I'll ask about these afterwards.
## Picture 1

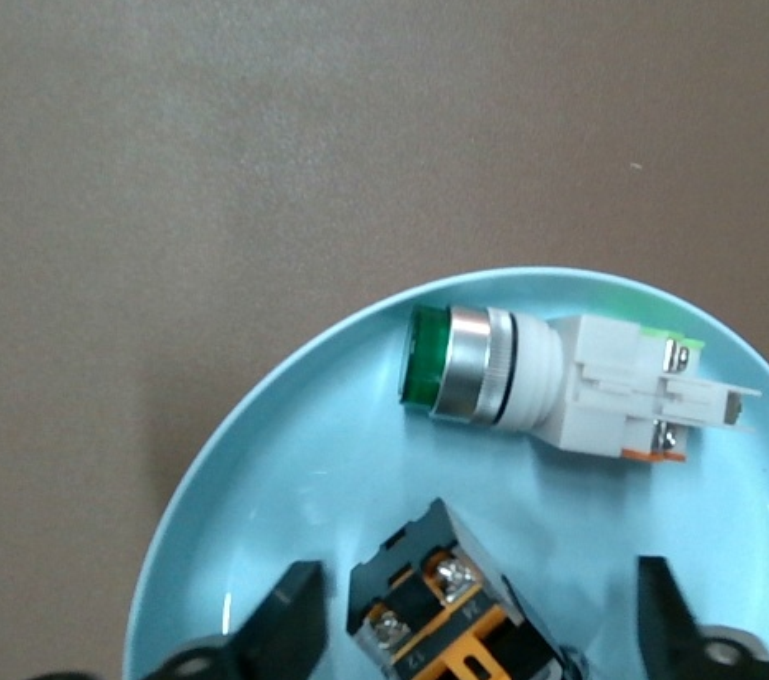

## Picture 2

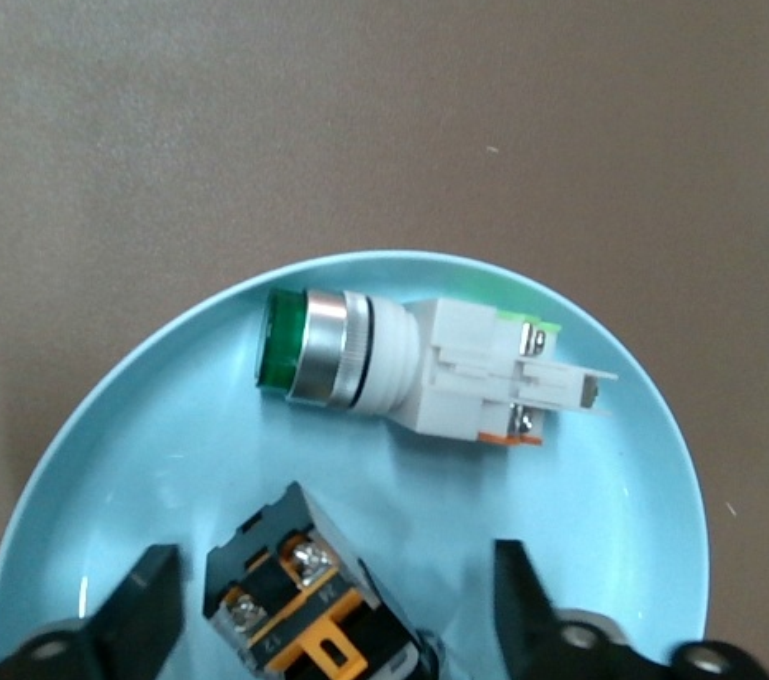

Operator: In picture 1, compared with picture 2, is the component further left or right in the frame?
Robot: right
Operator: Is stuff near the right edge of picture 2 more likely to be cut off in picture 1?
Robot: yes
